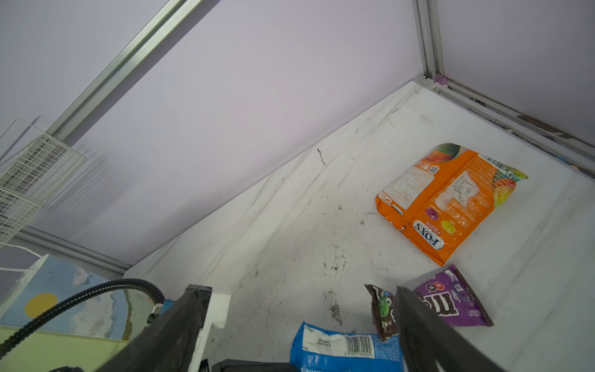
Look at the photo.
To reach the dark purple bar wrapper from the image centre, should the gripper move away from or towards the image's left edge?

away from

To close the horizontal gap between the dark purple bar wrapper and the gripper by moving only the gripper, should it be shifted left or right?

right

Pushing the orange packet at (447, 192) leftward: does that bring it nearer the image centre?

yes

